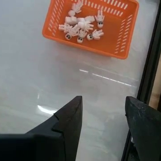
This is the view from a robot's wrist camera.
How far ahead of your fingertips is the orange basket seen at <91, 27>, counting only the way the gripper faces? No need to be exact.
About 8 in

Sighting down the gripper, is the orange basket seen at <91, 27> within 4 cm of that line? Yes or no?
No

